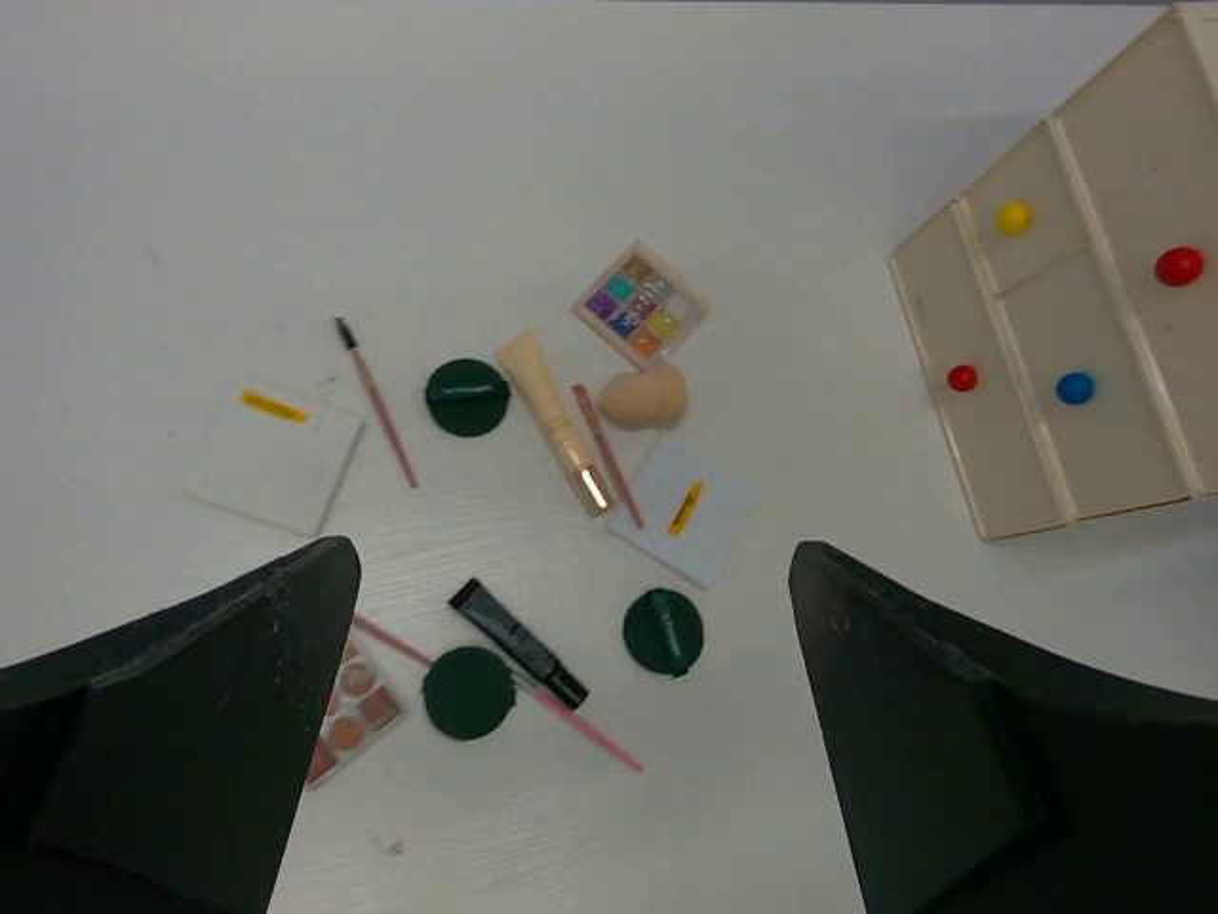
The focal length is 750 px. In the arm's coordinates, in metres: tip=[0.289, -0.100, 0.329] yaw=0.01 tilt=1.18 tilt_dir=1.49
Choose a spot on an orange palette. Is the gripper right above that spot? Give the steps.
Orange palette: at (362, 709)
Going straight down, the gripper lands at: (484, 644)
Gap right in the picture: about -0.066 m
Gap up in the picture: about -0.037 m
Picture right, in the arm's axes = (cos(yaw), sin(yaw)) = (cos(0.01), sin(0.01)) = (1.000, 0.010)
Picture up, in the arm's axes = (-sin(yaw), cos(yaw)) = (-0.010, 1.000)
Move = gap right * picture right + gap up * picture up = -0.066 * (1.000, 0.010) + (-0.037) * (-0.010, 1.000) = (-0.066, -0.038) m
New position = tip + move = (0.289, -0.100) + (-0.066, -0.038) = (0.223, -0.138) m
Distance to move = sqrt((-0.066)^2 + (-0.038)^2) = 0.076 m
Lined up (within 0.02 m)? 0.076 >= 0.02, so no
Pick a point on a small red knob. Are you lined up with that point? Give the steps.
Small red knob: at (1182, 265)
Going straight down, the gripper lands at: (484, 644)
Gap right in the picture: about 0.315 m
Gap up in the picture: about 0.171 m
Picture right, in the arm's axes = (cos(yaw), sin(yaw)) = (cos(0.01), sin(0.01)) = (1.000, 0.010)
Picture up, in the arm's axes = (-sin(yaw), cos(yaw)) = (-0.010, 1.000)
Move = gap right * picture right + gap up * picture up = 0.315 * (1.000, 0.010) + 0.171 * (-0.010, 1.000) = (0.313, 0.174) m
New position = tip + move = (0.289, -0.100) + (0.313, 0.174) = (0.602, 0.074) m
Distance to move = sqrt(0.313^2 + 0.174^2) = 0.358 m
Lined up (within 0.02 m)? 0.358 >= 0.02, so no
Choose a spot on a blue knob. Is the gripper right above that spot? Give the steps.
Blue knob: at (1076, 389)
Going straight down, the gripper lands at: (484, 644)
Gap right in the picture: about 0.323 m
Gap up in the picture: about 0.140 m
Picture right, in the arm's axes = (cos(yaw), sin(yaw)) = (cos(0.01), sin(0.01)) = (1.000, 0.010)
Picture up, in the arm's axes = (-sin(yaw), cos(yaw)) = (-0.010, 1.000)
Move = gap right * picture right + gap up * picture up = 0.323 * (1.000, 0.010) + 0.140 * (-0.010, 1.000) = (0.322, 0.143) m
New position = tip + move = (0.289, -0.100) + (0.322, 0.143) = (0.611, 0.043) m
Distance to move = sqrt(0.322^2 + 0.143^2) = 0.352 m
Lined up (within 0.02 m)? 0.352 >= 0.02, so no
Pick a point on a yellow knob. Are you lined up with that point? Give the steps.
Yellow knob: at (1013, 219)
Going straight down, the gripper lands at: (484, 644)
Gap right in the picture: about 0.293 m
Gap up in the picture: about 0.243 m
Picture right, in the arm's axes = (cos(yaw), sin(yaw)) = (cos(0.01), sin(0.01)) = (1.000, 0.010)
Picture up, in the arm's axes = (-sin(yaw), cos(yaw)) = (-0.010, 1.000)
Move = gap right * picture right + gap up * picture up = 0.293 * (1.000, 0.010) + 0.243 * (-0.010, 1.000) = (0.291, 0.246) m
New position = tip + move = (0.289, -0.100) + (0.291, 0.246) = (0.580, 0.146) m
Distance to move = sqrt(0.291^2 + 0.246^2) = 0.381 m
Lined up (within 0.02 m)? 0.381 >= 0.02, so no
